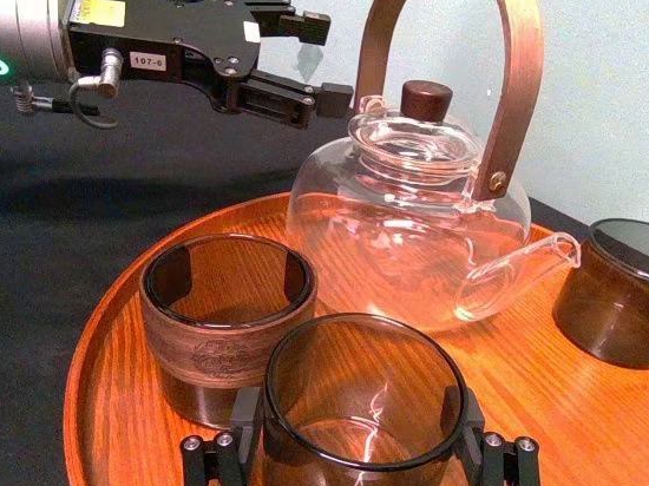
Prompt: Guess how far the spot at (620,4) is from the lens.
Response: 14.4 in.

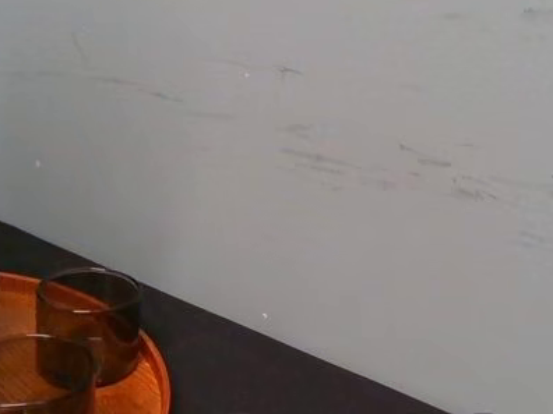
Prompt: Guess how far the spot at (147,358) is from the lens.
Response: 16.2 in.

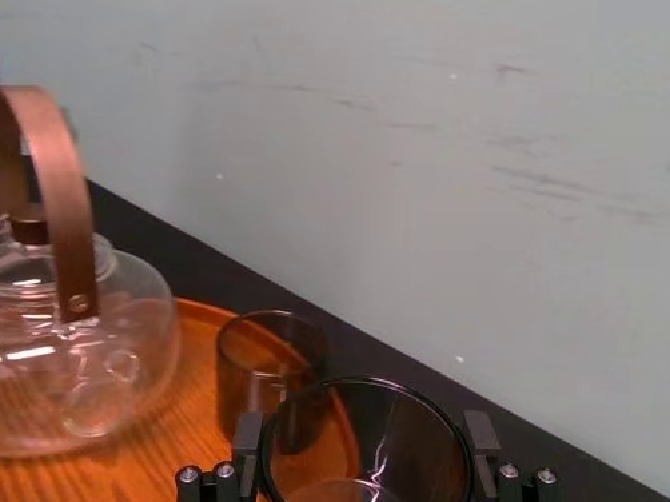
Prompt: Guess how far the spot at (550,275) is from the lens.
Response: 13.6 in.

